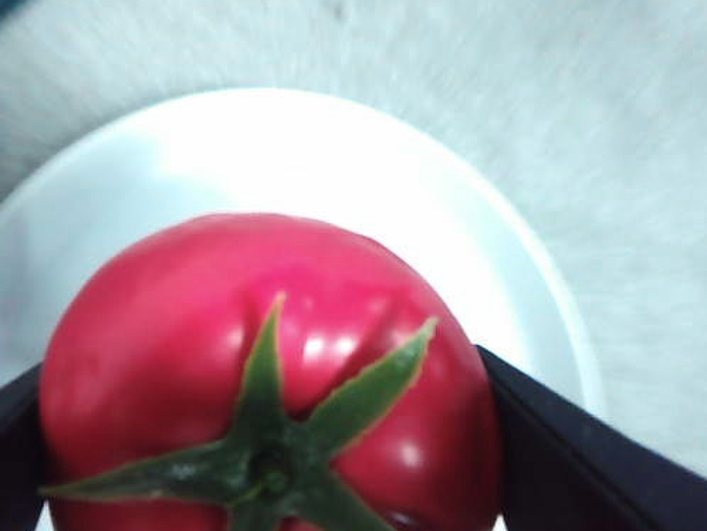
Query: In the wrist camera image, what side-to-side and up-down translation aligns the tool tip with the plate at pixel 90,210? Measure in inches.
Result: Left: 2.2 inches / up: 0.1 inches.
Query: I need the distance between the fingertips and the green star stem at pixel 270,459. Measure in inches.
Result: 1.1 inches.
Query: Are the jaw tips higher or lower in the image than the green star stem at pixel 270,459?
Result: Higher.
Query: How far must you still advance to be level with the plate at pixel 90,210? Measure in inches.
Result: 3.0 inches.
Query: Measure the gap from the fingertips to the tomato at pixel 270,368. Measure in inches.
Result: 1.0 inches.
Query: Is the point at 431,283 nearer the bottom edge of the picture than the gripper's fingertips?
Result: No.
